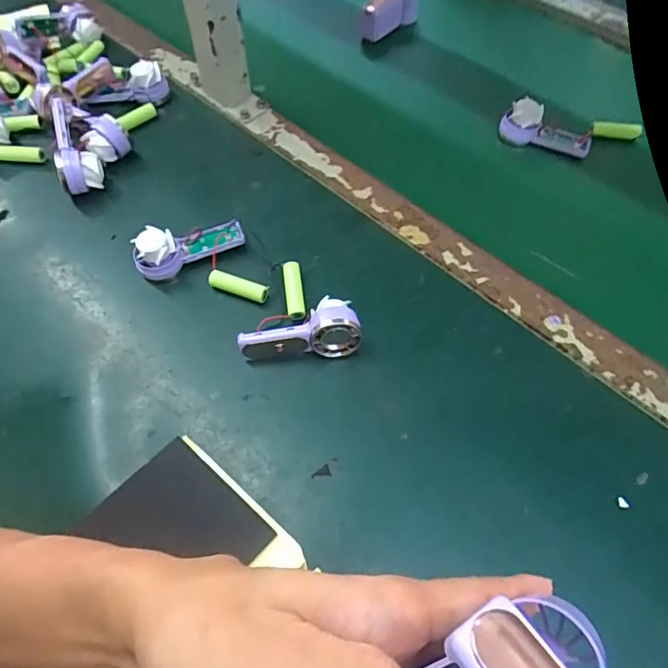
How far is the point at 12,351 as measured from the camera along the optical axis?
16.78 inches

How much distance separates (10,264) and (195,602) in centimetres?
43.2

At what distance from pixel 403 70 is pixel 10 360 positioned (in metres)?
0.578

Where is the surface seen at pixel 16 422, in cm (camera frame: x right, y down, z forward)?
(-23.8, 6.6, 38.9)

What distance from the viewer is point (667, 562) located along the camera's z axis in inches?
13.08

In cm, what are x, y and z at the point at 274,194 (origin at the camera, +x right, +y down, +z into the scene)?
(-5.9, -13.9, 51.8)

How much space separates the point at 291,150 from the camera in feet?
1.753

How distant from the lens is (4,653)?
226mm

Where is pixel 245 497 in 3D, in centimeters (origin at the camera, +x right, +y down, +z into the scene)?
(-6.0, 11.1, 35.2)

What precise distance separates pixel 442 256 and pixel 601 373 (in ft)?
0.529

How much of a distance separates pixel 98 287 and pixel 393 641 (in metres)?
0.395

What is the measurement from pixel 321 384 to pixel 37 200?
1.166 ft

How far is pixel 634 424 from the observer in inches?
15.21

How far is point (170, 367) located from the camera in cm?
41.4

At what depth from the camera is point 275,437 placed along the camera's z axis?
1.244 feet

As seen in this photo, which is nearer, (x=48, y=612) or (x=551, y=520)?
(x=48, y=612)

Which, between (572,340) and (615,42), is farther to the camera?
(615,42)

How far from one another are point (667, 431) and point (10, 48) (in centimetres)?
77.9

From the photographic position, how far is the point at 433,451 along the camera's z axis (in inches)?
14.61

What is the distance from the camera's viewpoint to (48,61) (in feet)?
2.005

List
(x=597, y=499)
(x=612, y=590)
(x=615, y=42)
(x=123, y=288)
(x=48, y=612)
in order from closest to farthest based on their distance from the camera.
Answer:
1. (x=48, y=612)
2. (x=612, y=590)
3. (x=597, y=499)
4. (x=123, y=288)
5. (x=615, y=42)

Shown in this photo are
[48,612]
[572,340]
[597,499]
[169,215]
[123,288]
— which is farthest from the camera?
[169,215]

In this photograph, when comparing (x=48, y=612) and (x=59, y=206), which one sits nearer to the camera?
(x=48, y=612)
